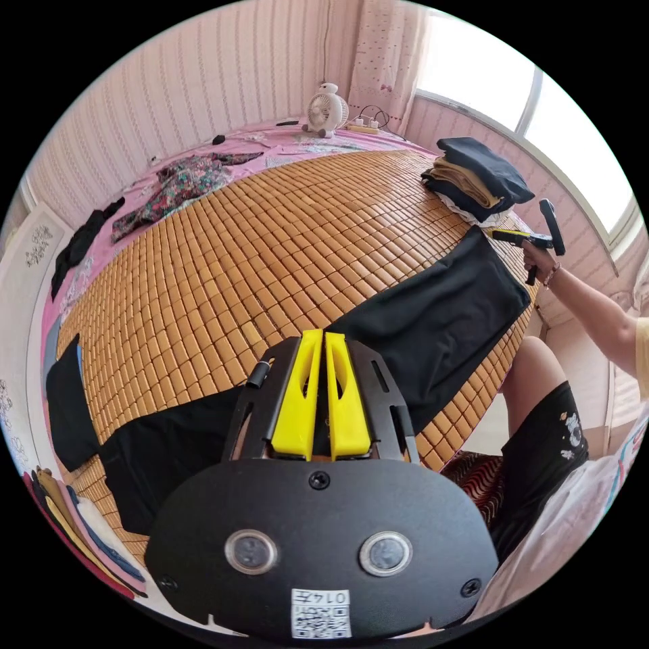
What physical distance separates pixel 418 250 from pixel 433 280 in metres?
0.080

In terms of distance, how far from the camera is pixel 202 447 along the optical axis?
198 millimetres

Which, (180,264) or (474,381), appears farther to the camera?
(180,264)

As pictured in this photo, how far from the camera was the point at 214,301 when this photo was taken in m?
0.292

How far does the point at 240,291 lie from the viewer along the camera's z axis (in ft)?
0.991

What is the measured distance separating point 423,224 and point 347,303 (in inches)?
12.69

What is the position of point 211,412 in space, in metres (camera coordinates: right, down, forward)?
(-0.160, 0.112, 0.220)

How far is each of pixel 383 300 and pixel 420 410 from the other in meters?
0.178

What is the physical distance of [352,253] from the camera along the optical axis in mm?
346

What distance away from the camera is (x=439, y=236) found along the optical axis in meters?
0.384

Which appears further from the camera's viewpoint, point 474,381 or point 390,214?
point 390,214

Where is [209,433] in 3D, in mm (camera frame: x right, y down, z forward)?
(-160, 139, 207)

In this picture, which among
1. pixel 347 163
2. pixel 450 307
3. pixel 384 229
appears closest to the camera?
pixel 450 307

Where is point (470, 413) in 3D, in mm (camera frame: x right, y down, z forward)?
(231, 133, 240)

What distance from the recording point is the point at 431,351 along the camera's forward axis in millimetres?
271

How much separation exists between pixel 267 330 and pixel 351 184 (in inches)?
18.89

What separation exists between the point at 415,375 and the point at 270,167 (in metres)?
0.735

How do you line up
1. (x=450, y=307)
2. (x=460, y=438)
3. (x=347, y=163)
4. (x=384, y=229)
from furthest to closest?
(x=347, y=163) > (x=384, y=229) > (x=450, y=307) > (x=460, y=438)

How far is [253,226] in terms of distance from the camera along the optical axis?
0.364m

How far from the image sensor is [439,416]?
238 millimetres

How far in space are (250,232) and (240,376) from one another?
0.298m

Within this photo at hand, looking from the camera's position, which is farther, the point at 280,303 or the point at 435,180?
the point at 435,180

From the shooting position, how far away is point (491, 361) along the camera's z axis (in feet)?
0.901
